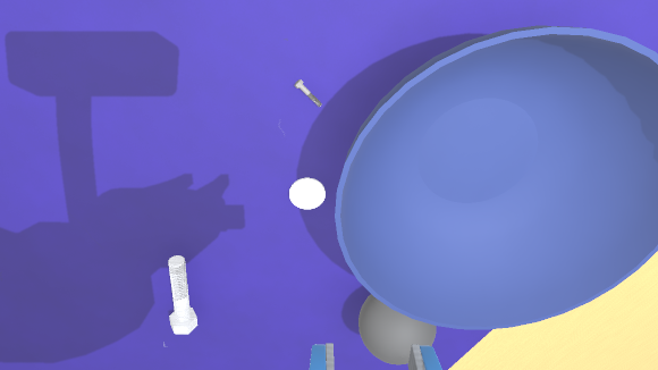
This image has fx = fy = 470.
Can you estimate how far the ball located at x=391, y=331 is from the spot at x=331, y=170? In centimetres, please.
11.8

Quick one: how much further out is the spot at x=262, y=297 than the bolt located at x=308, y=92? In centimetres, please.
9.3

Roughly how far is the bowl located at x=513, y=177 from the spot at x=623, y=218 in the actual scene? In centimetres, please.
6.6

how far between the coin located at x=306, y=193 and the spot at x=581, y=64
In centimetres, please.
17.5

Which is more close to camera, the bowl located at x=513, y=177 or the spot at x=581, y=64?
spot at x=581, y=64

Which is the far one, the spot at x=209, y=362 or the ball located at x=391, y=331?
spot at x=209, y=362

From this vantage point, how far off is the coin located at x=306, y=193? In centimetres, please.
31.4

